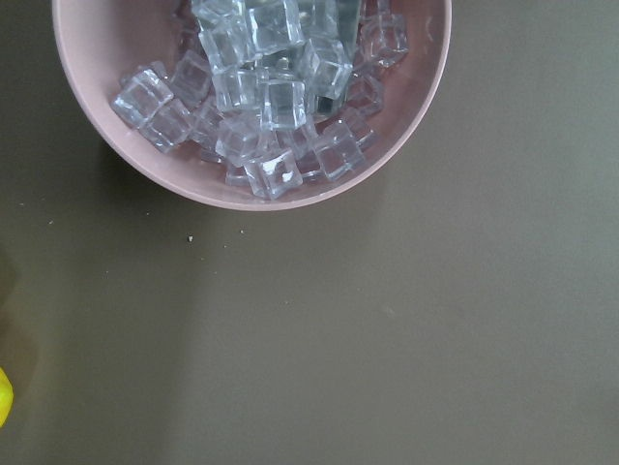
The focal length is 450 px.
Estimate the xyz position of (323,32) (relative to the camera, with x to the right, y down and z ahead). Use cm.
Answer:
(0.7, -10.6, 24.0)

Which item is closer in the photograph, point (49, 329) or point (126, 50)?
point (126, 50)

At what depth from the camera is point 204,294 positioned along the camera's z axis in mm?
331

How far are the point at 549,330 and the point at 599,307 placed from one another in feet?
0.14

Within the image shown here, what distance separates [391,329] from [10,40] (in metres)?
0.34

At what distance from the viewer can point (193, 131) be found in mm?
271

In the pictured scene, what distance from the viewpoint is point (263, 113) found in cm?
23.8

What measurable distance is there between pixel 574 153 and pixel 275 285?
248 mm

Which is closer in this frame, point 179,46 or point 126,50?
point 126,50

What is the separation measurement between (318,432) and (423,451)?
84 mm

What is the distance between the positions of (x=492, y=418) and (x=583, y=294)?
121 mm

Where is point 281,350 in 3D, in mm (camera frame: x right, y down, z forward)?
(-22, 90, 338)

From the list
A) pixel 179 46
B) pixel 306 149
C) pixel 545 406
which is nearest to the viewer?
pixel 306 149

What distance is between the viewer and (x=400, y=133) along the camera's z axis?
239mm

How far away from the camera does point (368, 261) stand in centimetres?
33.7

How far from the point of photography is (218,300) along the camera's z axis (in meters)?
0.33

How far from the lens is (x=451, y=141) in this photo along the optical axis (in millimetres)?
334

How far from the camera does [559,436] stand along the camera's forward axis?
357mm

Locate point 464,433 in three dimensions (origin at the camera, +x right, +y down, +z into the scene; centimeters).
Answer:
(12.1, 15.9, 35.2)

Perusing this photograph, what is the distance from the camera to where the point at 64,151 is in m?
0.32

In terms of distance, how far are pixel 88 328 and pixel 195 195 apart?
0.17m

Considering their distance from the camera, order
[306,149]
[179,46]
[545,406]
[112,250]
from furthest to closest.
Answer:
[545,406] > [112,250] > [179,46] > [306,149]

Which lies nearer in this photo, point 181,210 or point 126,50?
point 126,50
